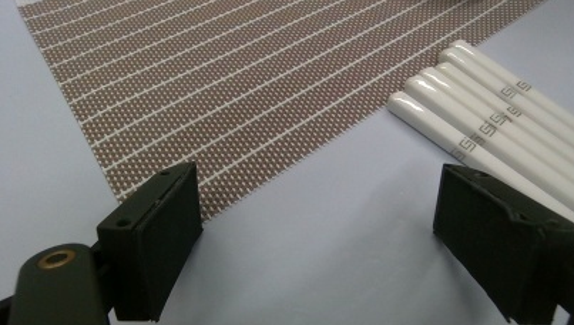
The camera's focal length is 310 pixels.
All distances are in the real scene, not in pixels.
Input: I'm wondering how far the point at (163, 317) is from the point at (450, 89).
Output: Around 13.0 centimeters, point to point.
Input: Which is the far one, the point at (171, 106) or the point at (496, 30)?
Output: Probably the point at (496, 30).
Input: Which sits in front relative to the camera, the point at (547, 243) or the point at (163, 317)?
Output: The point at (547, 243) is the nearer one.
